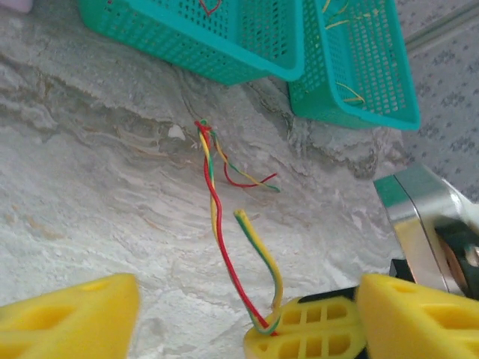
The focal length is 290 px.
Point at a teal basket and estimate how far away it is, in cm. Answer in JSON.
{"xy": [250, 40], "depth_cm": 41.4}
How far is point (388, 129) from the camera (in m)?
0.675
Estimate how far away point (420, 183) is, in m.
0.110
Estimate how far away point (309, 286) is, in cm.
42.7
